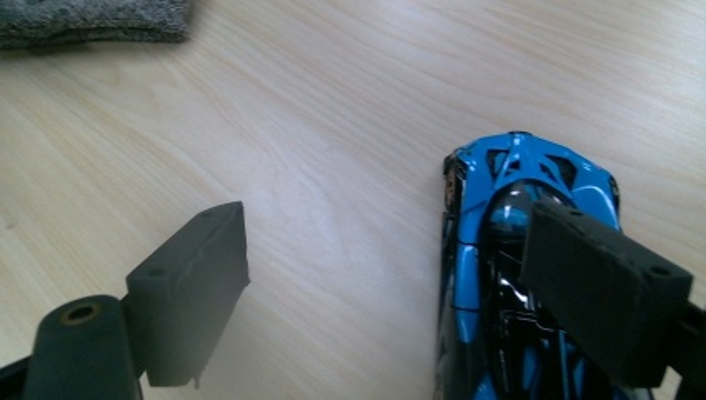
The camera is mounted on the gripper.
<question>What's the range from the camera to the spot at (520, 349)?
Options: 1.2cm | 11.7cm | 5.4cm | 2.5cm</question>
<answer>11.7cm</answer>
<question>Could you work out the distance between the spot at (185, 159) and the spot at (665, 207)?
Options: 10.9cm | 7.4cm | 16.1cm | 23.6cm</question>
<answer>23.6cm</answer>
<question>Depth reading at the spot at (248, 119)?
Options: 9.8cm | 20.1cm</question>
<answer>20.1cm</answer>
<question>How far from the camera would you say the spot at (641, 215) is?
Options: 31.6cm | 16.5cm</question>
<answer>16.5cm</answer>
<question>What's the range from the camera to the spot at (185, 159)?
Options: 38.7cm | 19.1cm</question>
<answer>19.1cm</answer>
<question>How far from the camera would you say the spot at (130, 125) is?
Options: 6.4cm | 20.3cm | 13.8cm | 9.4cm</question>
<answer>20.3cm</answer>
<question>Please determine how far apart the spot at (520, 349) and the spot at (104, 99) are.
Options: 91.9cm | 59.4cm | 24.8cm | 38.4cm</question>
<answer>24.8cm</answer>
<question>Pick the farther one: the spot at (104, 99) or the spot at (665, 207).
Options: the spot at (104, 99) | the spot at (665, 207)</question>
<answer>the spot at (104, 99)</answer>
